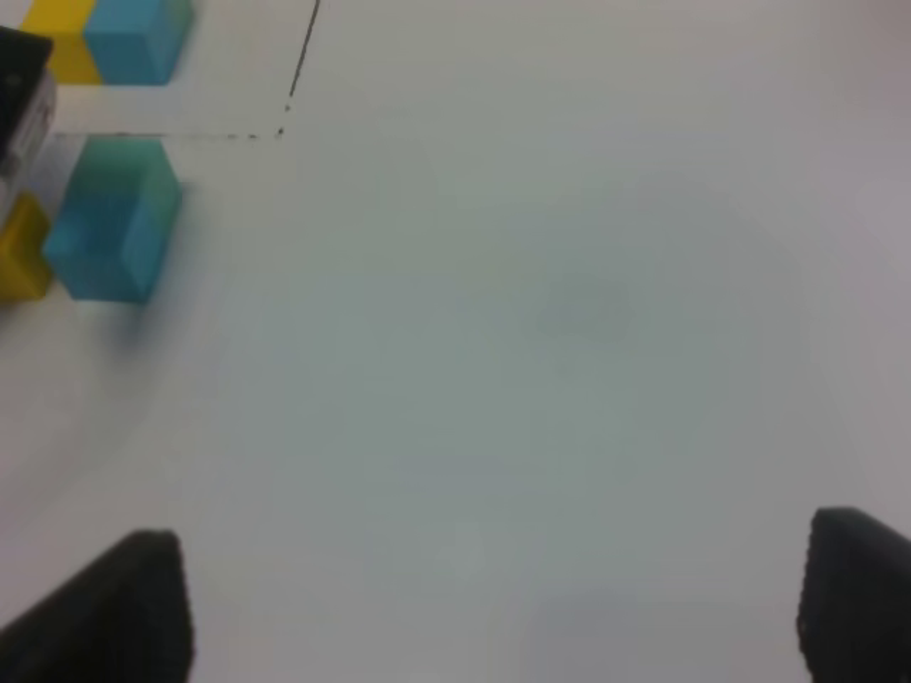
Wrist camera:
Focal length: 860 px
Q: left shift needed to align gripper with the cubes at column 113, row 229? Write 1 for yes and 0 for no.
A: 1
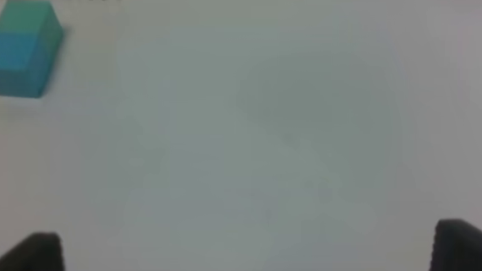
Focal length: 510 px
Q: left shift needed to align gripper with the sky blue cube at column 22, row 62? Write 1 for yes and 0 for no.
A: 1
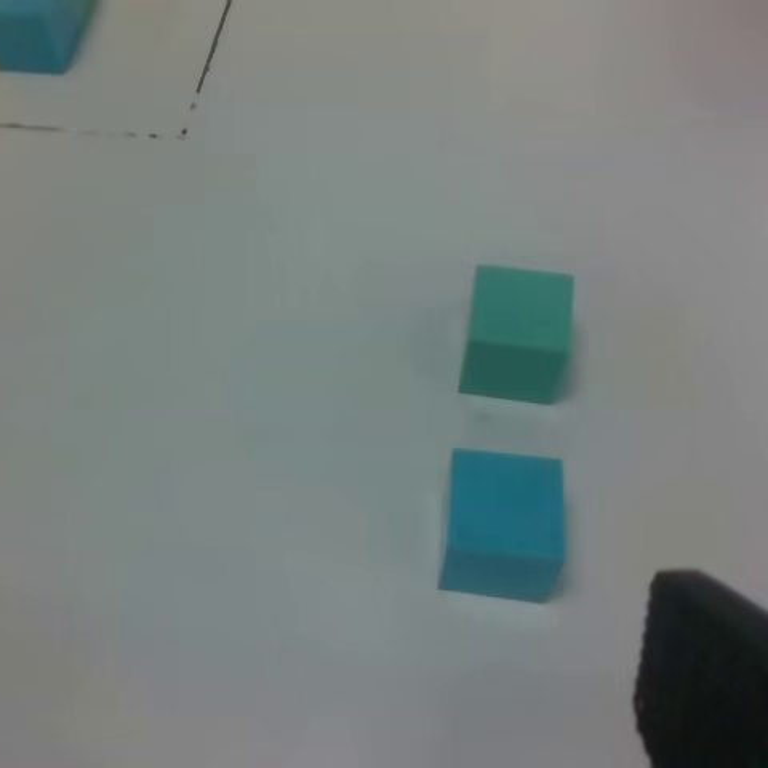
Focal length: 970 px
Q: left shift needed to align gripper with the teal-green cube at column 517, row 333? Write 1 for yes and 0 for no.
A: 0
